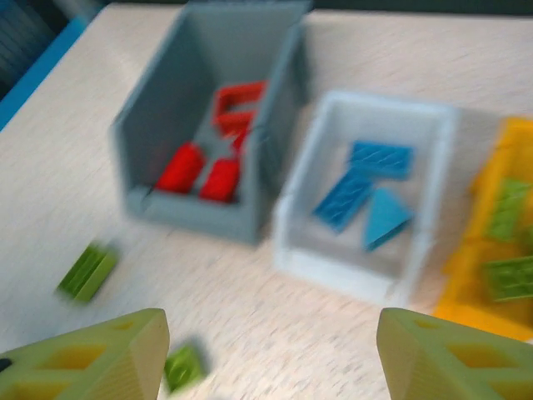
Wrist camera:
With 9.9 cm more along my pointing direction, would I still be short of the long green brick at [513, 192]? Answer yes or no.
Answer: Yes.
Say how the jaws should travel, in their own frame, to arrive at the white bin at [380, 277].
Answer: Right by 9.0 cm, down by 9.9 cm, forward by 14.4 cm.
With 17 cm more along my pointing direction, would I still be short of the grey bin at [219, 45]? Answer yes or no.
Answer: Yes.
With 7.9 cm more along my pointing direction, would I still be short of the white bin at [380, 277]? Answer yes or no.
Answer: Yes.
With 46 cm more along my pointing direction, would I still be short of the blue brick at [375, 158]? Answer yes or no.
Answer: No.
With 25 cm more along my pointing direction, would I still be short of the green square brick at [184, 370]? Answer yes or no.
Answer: No.
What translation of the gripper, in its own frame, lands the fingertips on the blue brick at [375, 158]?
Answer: Right by 11.0 cm, down by 3.7 cm, forward by 25.9 cm.
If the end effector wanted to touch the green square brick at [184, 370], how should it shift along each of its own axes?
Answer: Left by 7.6 cm, down by 18.8 cm, forward by 12.3 cm.
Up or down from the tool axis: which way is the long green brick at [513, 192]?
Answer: Down.
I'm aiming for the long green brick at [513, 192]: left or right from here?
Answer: Right.
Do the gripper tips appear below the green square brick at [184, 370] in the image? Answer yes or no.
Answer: No.
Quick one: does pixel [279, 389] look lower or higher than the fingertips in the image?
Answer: Lower.
